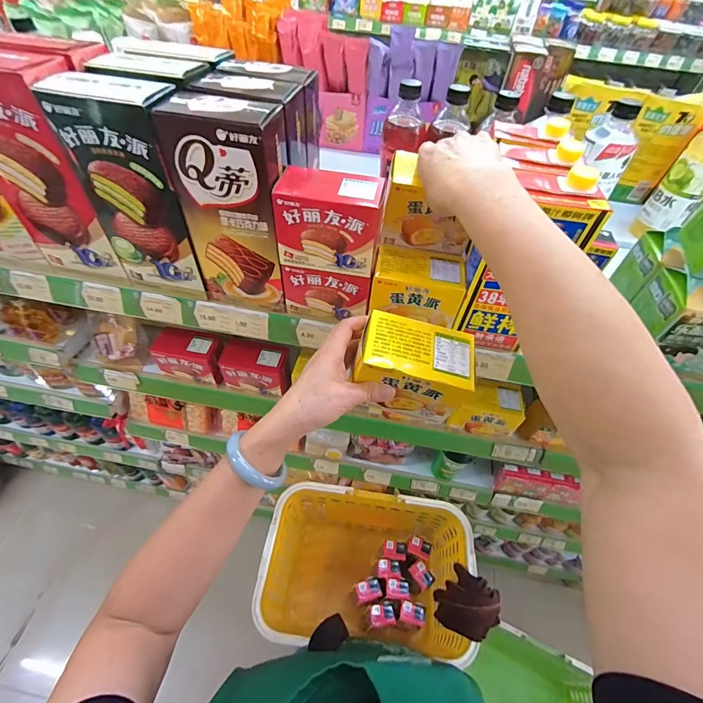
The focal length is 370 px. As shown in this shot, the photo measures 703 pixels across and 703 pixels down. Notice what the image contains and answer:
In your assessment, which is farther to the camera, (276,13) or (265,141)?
(276,13)

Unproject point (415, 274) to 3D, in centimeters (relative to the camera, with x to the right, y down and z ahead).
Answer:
(7.4, -8.9, 42.6)

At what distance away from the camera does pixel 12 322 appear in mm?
647

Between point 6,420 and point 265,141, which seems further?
point 6,420

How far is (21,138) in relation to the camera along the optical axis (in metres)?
0.37

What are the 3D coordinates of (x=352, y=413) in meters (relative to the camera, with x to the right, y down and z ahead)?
(0.002, 0.114, 0.672)

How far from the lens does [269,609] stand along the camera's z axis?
0.72 m

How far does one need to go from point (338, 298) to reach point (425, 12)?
1842 mm

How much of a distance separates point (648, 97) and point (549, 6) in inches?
55.06

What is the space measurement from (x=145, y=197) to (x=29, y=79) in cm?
12.4

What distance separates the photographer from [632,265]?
0.48m

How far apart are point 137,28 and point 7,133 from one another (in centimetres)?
49.5

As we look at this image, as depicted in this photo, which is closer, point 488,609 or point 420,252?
point 420,252

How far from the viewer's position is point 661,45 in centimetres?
152.8

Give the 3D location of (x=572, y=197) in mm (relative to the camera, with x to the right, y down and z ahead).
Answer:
(200, -140, 331)

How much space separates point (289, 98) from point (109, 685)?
516mm

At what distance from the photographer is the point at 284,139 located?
370 millimetres

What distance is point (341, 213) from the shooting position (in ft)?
1.18

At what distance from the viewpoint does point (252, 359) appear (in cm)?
63.2

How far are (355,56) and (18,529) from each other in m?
1.93

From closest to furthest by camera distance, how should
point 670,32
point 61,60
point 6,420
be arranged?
point 61,60, point 6,420, point 670,32

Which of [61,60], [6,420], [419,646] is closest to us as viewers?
[61,60]

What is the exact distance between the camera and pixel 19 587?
1290 millimetres
